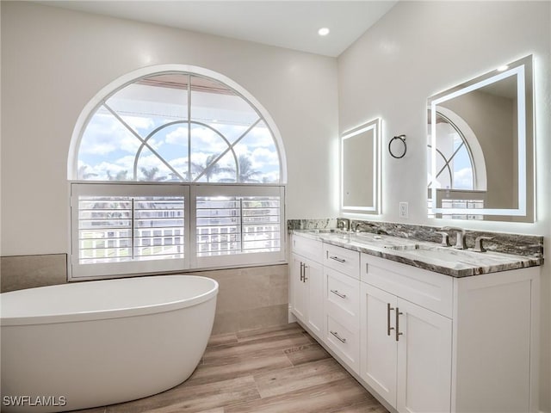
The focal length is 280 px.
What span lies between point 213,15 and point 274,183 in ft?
5.07

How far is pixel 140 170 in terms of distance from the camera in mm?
2545

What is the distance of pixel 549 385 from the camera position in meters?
1.35

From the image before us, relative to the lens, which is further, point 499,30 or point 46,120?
point 46,120

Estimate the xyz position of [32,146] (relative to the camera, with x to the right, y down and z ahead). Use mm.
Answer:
(-1902, -468, 2174)

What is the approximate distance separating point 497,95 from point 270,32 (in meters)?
1.92

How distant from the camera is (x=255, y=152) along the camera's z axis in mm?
2883

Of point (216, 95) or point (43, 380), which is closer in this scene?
point (43, 380)

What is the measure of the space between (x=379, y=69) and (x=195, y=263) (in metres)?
2.39

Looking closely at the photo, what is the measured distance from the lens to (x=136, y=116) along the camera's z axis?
8.39 ft

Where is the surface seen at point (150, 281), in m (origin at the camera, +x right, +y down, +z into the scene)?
(-1.08, 0.65, 2.39)

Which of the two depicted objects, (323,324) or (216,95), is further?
(216,95)

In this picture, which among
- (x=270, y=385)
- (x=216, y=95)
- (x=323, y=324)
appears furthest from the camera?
(x=216, y=95)

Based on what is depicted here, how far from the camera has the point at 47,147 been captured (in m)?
2.21

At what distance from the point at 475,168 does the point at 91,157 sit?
294 centimetres

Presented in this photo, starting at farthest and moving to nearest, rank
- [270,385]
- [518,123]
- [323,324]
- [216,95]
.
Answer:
[216,95]
[323,324]
[270,385]
[518,123]

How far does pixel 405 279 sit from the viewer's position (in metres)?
1.42

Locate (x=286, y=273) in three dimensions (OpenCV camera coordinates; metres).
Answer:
(0.11, 0.69, 2.86)

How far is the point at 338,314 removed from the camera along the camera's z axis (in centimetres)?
201

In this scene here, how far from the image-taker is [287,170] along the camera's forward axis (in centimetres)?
284

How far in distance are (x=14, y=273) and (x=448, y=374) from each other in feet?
9.57

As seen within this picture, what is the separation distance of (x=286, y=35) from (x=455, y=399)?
2.91m

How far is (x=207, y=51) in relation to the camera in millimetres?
2605
